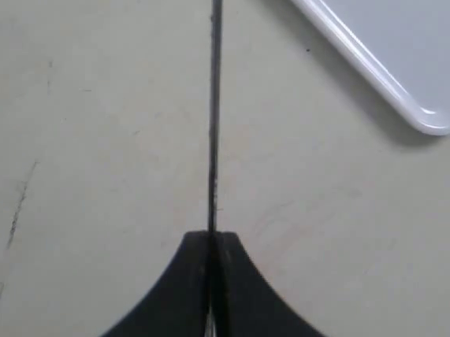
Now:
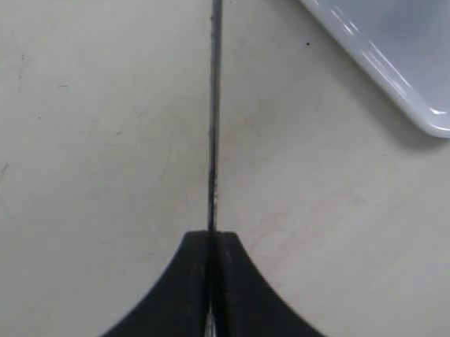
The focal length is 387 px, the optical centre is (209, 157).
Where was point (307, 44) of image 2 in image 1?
[307, 50]
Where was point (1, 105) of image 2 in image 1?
[31, 109]
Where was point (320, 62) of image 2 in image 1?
[318, 67]
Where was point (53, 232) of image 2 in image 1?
[77, 222]
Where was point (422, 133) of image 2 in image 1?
[414, 132]
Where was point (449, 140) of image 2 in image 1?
[441, 138]
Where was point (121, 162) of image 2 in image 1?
[137, 159]
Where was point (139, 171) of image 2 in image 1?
[154, 167]
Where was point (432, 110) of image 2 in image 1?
[423, 110]
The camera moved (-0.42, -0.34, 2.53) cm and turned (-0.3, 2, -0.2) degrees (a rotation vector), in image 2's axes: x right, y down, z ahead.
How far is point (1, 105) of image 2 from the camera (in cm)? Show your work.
Same point in image 1: (31, 109)
Lens distortion: small
With the camera's turn undone = (31, 109) rotated by (0.3, -2, 0.2) degrees = (14, 105)
Parallax in x = 14 - 1 = 13 px
Pixels from centre = 14 - 209 = -195 px
Depth = (focal length · move right - pixels from centre · move ahead) / parallax = (387 · (-0.42) - (-195) · 2.53) / 13 = (-162.54 - (-493.35)) / 13 = 330.81 / 13 = 25.4 cm
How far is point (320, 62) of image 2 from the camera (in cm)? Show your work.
Same point in image 1: (318, 67)
Lens distortion: small
With the camera's turn undone = (318, 67) rotated by (0.3, -2, 0.2) degrees = (304, 66)
Parallax in x = 304 - 320 = -16 px
Pixels from centre = 304 - 209 = 95 px
Depth = (focal length · move right - pixels from centre · move ahead) / parallax = (387 · (-0.42) - 95 · 2.53) / (-16) = (-162.54 - 240.35) / (-16) = -402.89 / (-16) = 25.2 cm
